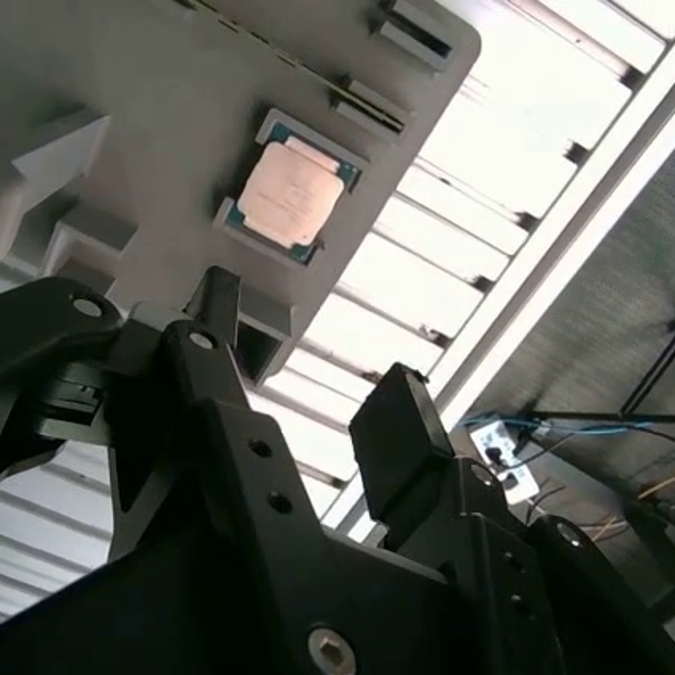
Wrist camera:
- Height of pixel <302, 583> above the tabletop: 29 centimeters.
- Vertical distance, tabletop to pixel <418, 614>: 28 centimeters.
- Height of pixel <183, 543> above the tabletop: 28 centimeters.
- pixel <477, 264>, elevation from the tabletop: 0 centimeters.
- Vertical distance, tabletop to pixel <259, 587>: 29 centimeters.
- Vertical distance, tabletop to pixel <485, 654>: 29 centimeters.
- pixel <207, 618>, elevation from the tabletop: 29 centimeters.
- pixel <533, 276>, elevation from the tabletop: 0 centimeters.
